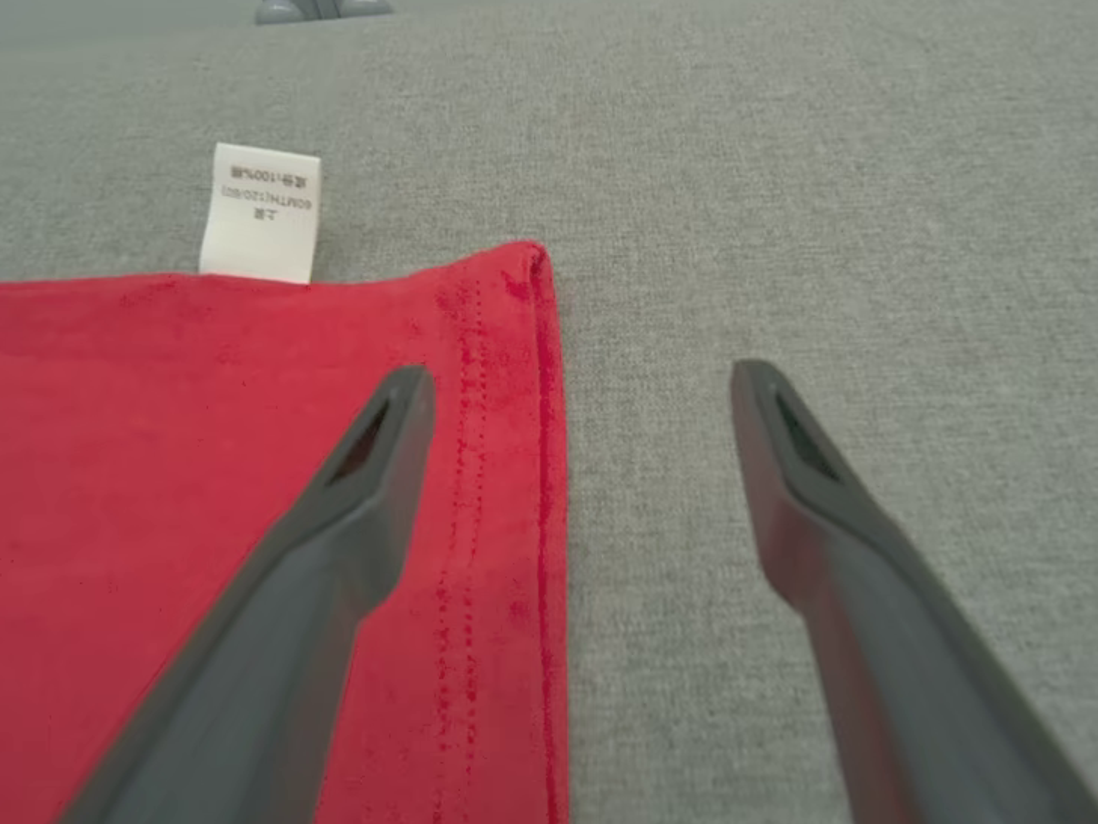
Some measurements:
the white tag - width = 26 mm
